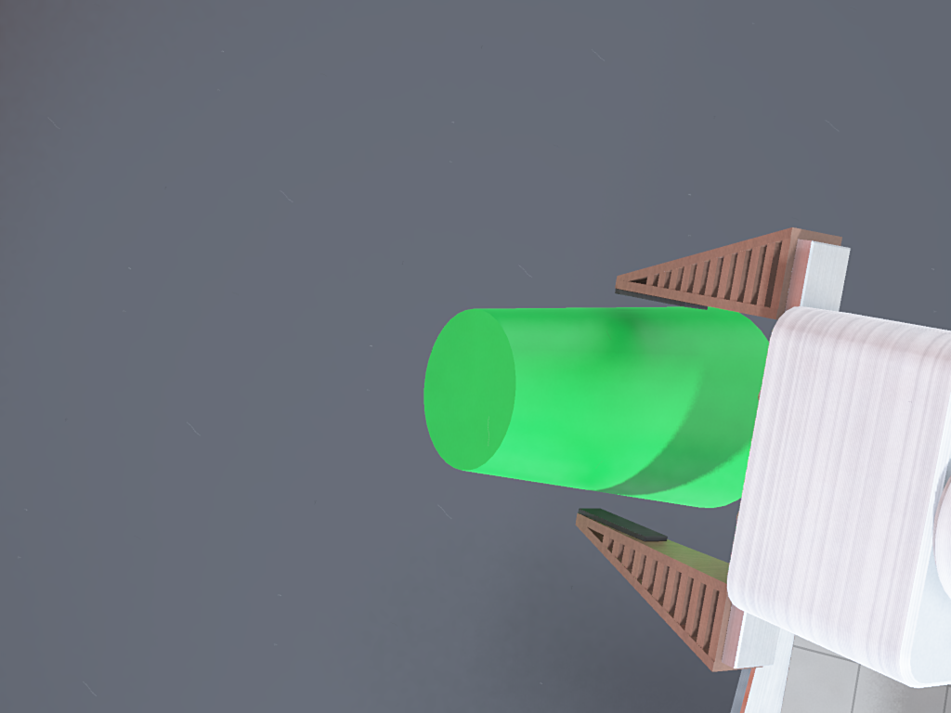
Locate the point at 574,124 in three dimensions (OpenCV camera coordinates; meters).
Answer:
(0.119, -0.279, 1.533)

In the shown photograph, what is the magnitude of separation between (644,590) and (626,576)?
10mm

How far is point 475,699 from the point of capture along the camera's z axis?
4.420 feet

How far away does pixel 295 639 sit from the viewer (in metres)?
1.361

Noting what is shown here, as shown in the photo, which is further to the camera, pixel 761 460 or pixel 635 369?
pixel 635 369

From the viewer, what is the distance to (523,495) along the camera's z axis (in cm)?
140.8

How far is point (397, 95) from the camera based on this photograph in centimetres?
153.9

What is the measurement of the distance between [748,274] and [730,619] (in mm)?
98

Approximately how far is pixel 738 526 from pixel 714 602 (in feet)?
0.105

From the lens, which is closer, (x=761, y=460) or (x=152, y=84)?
(x=761, y=460)

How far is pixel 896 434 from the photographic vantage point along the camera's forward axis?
306mm

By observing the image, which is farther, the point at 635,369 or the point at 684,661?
the point at 684,661

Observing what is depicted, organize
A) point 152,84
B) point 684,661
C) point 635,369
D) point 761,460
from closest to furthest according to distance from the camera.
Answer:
point 761,460, point 635,369, point 684,661, point 152,84

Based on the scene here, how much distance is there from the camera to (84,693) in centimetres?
134.2

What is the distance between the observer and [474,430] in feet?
1.292

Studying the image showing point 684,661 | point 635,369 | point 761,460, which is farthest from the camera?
point 684,661

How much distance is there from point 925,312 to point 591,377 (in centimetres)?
118.9

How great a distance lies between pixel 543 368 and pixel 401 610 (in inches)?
40.50

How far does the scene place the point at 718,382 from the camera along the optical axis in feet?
1.364

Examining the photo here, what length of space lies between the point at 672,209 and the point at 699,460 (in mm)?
1118

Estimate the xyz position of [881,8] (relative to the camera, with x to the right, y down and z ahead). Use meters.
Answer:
(0.506, -0.433, 1.583)

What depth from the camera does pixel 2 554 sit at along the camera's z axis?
1380 mm

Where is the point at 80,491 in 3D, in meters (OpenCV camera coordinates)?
(-0.435, 0.149, 1.401)
